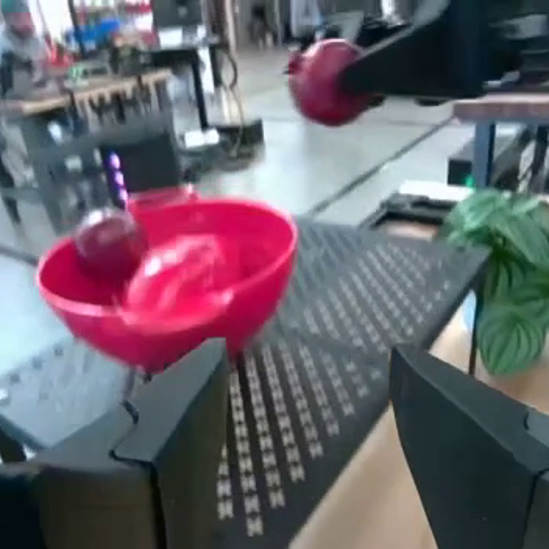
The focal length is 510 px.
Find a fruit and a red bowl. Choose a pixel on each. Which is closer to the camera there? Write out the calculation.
Fruit: at (109, 236), depth ≈ 30.4 cm
Red bowl: at (147, 340), depth ≈ 24.1 cm
Depths: 24.1 < 30.4
Closer: red bowl
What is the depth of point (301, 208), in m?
3.54
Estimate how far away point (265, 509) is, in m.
0.22
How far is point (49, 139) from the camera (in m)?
3.57
